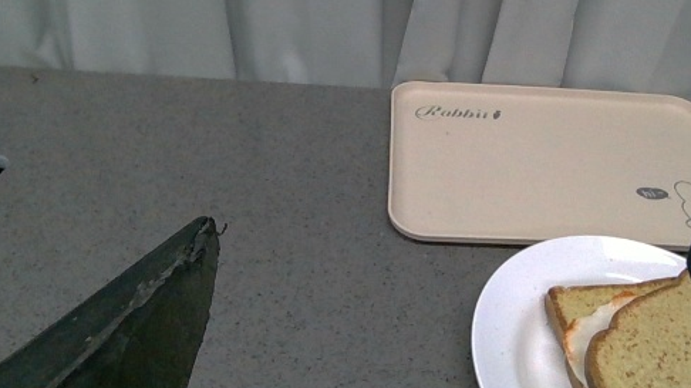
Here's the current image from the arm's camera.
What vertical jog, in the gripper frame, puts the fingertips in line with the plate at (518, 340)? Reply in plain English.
Estimate: 25.1 cm down.
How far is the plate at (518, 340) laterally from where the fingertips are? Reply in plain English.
Just about 7.4 cm to the right.
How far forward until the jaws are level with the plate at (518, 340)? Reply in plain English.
Close to 18.7 cm.
